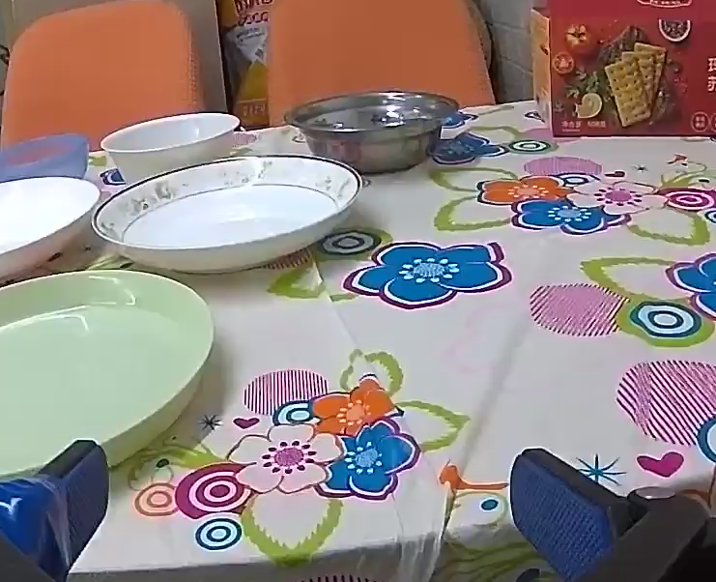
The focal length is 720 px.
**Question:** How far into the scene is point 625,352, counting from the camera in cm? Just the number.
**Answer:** 30.4

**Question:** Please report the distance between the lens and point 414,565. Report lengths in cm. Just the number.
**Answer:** 22.2

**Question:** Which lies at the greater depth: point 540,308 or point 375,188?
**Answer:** point 375,188

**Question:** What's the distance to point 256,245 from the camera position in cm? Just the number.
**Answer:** 37.7

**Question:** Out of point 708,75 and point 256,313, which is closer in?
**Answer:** point 256,313

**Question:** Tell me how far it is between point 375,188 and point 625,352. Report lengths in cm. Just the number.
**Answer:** 26.6

